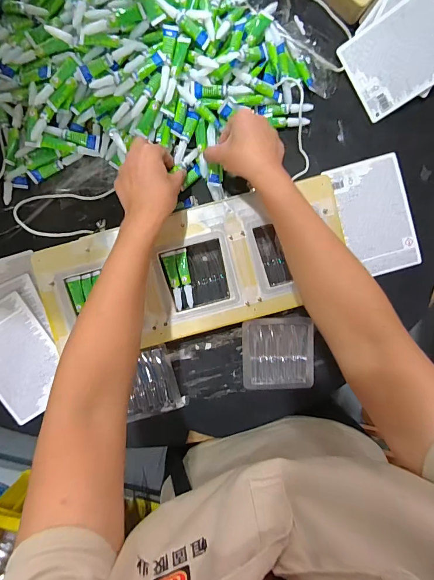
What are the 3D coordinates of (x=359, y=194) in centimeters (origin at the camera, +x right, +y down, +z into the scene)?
(21.2, -14.2, 49.7)

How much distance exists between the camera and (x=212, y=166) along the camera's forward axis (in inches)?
18.23

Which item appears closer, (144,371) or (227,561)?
(227,561)

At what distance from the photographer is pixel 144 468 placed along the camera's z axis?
0.582m

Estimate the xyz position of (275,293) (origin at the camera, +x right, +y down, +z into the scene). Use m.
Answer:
(0.082, 0.004, 0.466)

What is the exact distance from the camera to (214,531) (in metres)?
0.255

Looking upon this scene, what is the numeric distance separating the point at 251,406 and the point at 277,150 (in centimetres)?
39.1

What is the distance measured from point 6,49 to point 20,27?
0.114 ft

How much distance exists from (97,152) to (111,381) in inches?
13.00

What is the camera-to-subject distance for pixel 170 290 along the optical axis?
1.542ft

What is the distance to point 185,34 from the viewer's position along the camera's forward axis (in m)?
0.438

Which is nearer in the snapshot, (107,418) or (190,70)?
(107,418)

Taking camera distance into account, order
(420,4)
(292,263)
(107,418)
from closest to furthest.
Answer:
1. (107,418)
2. (292,263)
3. (420,4)

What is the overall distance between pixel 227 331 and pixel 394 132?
38.7 centimetres

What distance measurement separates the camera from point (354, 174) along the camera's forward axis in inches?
19.57

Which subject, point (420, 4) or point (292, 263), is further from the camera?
point (420, 4)

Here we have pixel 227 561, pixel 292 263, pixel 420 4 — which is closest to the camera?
pixel 227 561

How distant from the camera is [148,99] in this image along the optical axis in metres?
0.448

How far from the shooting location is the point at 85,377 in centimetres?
31.2

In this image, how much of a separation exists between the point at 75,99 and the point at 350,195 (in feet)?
1.352

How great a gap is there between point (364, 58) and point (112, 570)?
0.636 m

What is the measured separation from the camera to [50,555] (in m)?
0.206

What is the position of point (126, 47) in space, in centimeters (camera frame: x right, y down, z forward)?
(-11.7, -31.2, 43.1)
